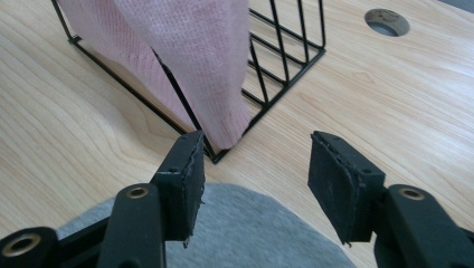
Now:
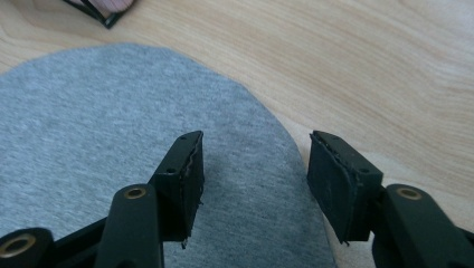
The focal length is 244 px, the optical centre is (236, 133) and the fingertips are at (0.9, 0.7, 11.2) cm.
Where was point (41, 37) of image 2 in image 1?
[152, 159]
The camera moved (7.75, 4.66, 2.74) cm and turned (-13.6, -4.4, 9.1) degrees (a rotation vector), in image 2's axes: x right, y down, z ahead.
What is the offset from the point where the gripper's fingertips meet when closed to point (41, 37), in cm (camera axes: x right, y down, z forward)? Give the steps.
Same point in image 1: (152, 159)
Lens distortion: small
Without the rotation = (152, 159) rotated by (13.6, 4.4, -9.1) degrees = (173, 112)
Disparity in x = 173 − 41 = 132 px
Pixels from centre = 173 − 236 = -63 px
Depth = (focal length × move right − pixels from centre × move ahead) / disparity = (244 × 7.75 − (-63) × 2.74) / 132 = (1891 − (-172.62)) / 132 = 2063.62 / 132 = 15.6 cm
Right of the camera ≈ -12.6 cm
Down from the camera ≈ -6.3 cm
From the fingertips = (right, down, depth) − fingertips = (-12.6, -6.3, 15.6) − (0.9, 0.7, 11.2) = (-13.5, -7.0, 4.4) cm
Is that point where the fingertips would close? no
